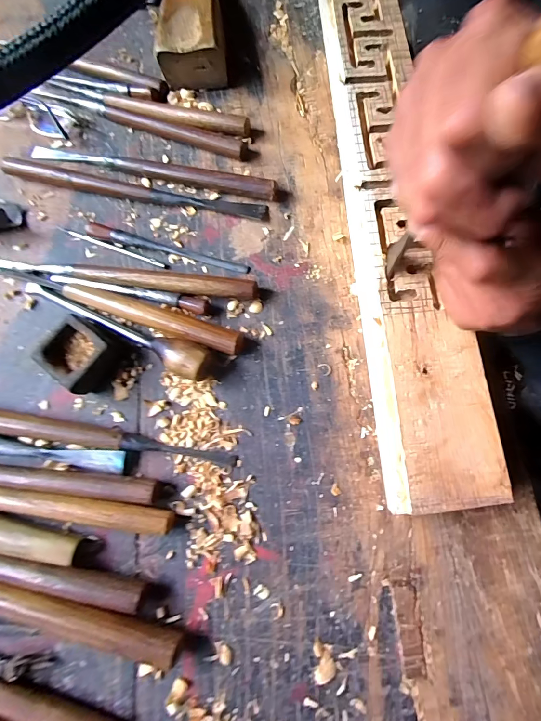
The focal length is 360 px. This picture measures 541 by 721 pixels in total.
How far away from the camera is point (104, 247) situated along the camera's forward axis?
34.5cm

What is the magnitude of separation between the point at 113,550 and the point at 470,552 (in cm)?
26.1

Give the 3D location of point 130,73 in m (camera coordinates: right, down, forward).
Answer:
(-0.145, -0.306, 0.355)

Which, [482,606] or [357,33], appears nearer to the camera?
[482,606]

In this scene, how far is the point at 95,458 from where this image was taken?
31.4 cm

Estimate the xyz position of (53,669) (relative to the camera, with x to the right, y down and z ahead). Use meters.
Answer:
(-0.140, 0.199, 0.309)

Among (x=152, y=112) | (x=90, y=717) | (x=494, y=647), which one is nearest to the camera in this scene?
(x=494, y=647)

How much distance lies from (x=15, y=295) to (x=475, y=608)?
0.443 metres

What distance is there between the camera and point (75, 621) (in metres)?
0.291

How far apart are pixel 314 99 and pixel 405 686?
1.631 ft

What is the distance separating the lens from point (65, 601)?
29.7cm

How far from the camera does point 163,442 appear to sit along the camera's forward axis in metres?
0.315

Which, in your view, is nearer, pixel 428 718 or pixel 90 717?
pixel 428 718

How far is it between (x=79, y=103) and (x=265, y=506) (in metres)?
0.433

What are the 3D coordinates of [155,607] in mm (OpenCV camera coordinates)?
(-75, 165, 303)

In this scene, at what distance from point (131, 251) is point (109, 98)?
17.6cm

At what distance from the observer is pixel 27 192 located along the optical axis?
0.365 meters

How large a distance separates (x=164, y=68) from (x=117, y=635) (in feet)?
1.541

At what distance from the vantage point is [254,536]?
298 mm

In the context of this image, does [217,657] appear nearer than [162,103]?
Yes

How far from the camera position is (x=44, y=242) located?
0.355 metres

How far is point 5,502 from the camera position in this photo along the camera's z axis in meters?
0.314

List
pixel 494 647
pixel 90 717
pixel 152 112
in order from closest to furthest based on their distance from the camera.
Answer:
1. pixel 494 647
2. pixel 90 717
3. pixel 152 112
